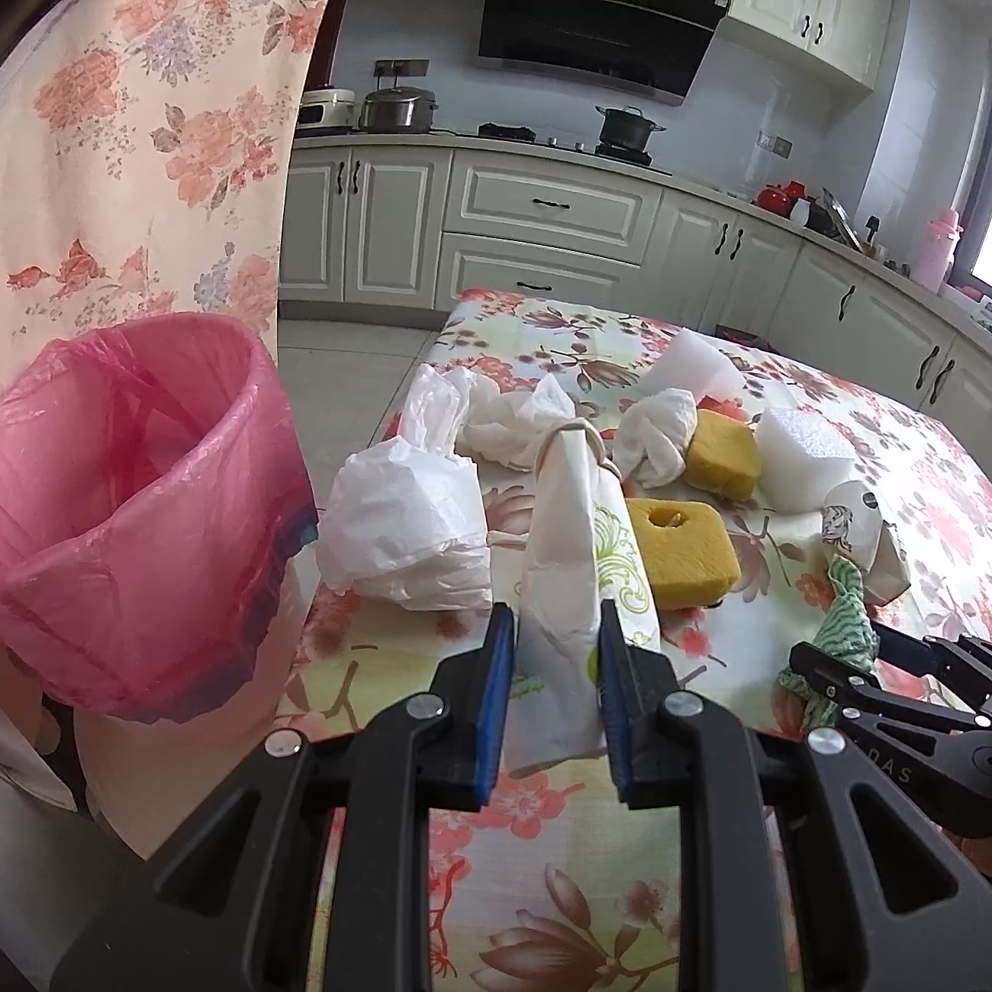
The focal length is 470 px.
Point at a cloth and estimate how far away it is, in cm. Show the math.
Pixel: (656, 428)
Endpoints: (640, 484), (667, 389)
Apparent size = sqrt((667 - 640)**2 + (484 - 389)**2) = 99 px
Physical size ~ 6.5 cm
Depth = focal length * physical size / apparent size = 470 * 6.5 / 99 = 30.9 cm
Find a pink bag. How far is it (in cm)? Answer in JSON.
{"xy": [173, 446], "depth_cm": 27.7}
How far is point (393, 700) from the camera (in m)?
0.173
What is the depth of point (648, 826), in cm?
15.2
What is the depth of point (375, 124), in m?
1.236
